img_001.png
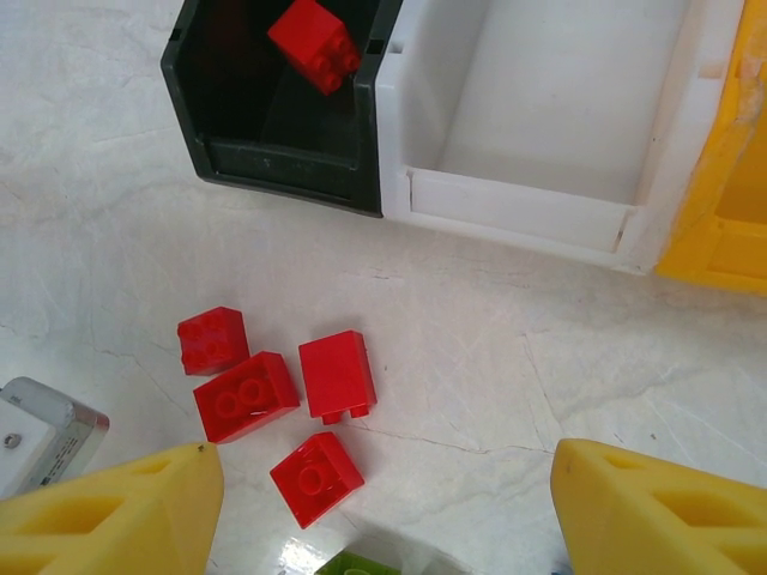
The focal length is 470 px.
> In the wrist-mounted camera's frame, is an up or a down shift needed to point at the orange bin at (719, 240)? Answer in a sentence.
The answer is up.
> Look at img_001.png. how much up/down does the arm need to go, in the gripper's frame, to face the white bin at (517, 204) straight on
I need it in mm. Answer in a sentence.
Jog 18 millimetres up.
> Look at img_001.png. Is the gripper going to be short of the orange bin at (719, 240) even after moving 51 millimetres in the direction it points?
Yes.
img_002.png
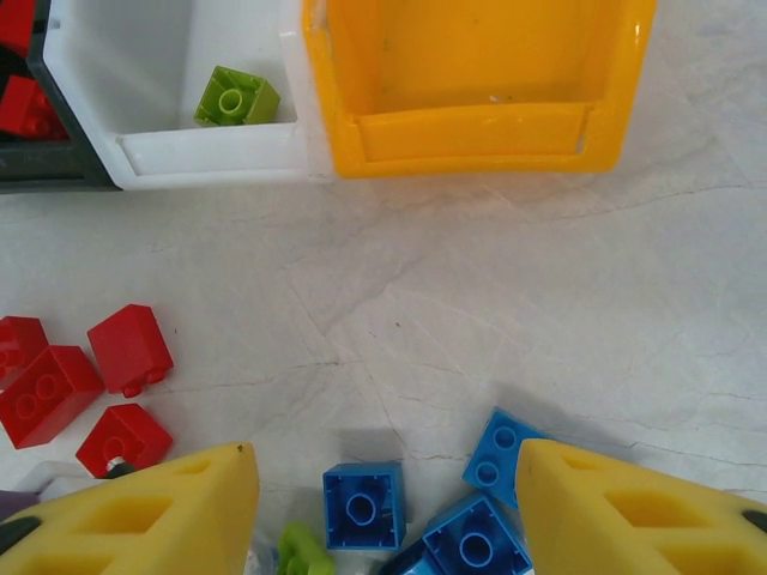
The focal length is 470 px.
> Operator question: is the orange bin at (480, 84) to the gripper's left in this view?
No.
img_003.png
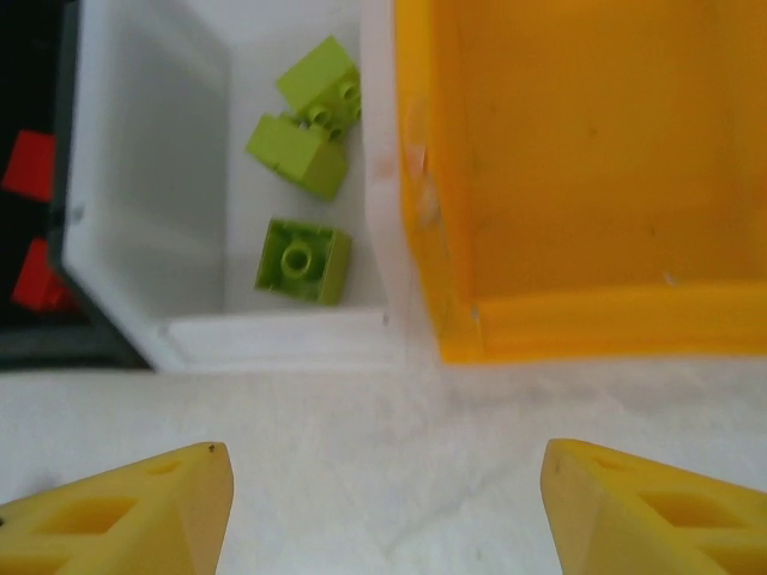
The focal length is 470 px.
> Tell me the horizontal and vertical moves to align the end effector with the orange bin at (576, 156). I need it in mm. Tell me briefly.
77 millimetres right and 38 millimetres up.
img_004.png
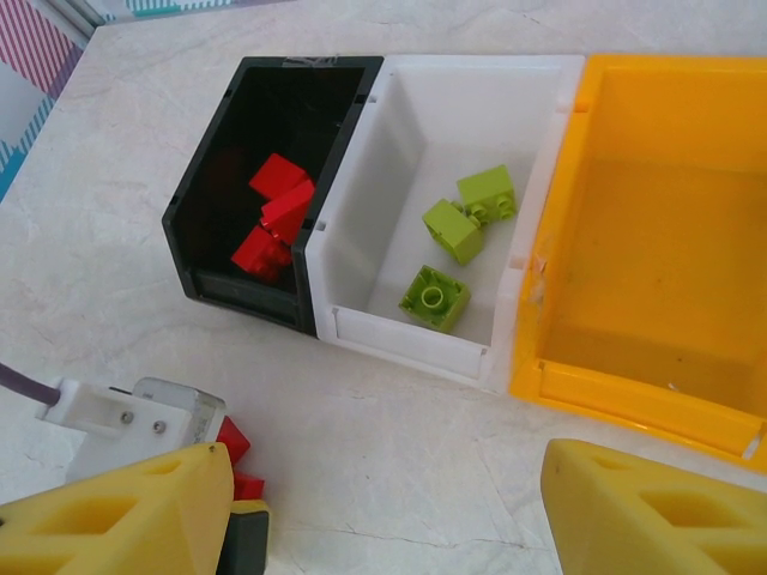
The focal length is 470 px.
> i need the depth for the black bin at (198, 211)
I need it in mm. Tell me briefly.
332 millimetres, roughly.
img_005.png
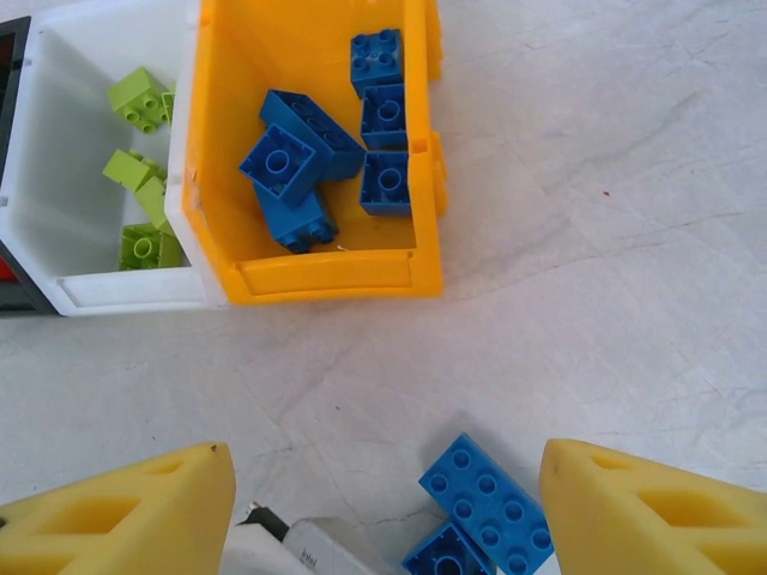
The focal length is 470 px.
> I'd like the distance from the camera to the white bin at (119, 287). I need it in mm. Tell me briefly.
270 millimetres, roughly.
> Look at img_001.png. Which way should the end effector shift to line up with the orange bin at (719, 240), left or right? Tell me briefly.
Should be right.
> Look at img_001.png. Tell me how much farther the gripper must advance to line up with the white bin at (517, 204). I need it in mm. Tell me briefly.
124 millimetres.
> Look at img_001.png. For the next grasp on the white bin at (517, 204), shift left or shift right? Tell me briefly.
Right!
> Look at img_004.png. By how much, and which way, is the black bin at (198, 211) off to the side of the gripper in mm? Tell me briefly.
Roughly 130 millimetres left for the black bin at (198, 211).
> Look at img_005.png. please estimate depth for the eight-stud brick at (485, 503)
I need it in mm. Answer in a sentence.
The camera is 220 millimetres from the eight-stud brick at (485, 503).
